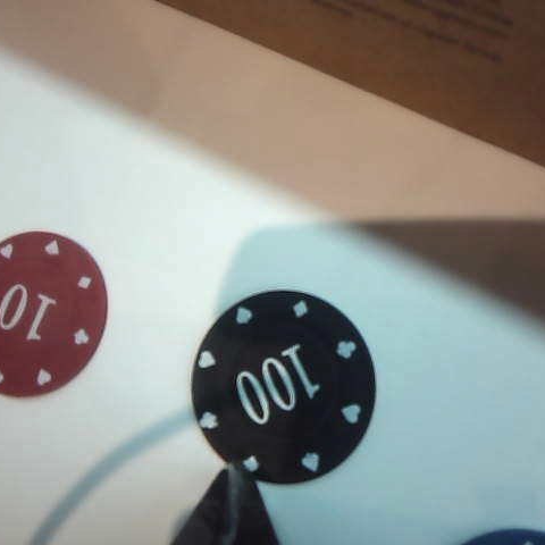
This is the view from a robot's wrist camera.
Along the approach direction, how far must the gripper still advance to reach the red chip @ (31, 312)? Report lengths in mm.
35 mm.

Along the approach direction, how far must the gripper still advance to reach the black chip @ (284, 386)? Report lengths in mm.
16 mm.

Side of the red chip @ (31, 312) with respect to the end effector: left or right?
Left.

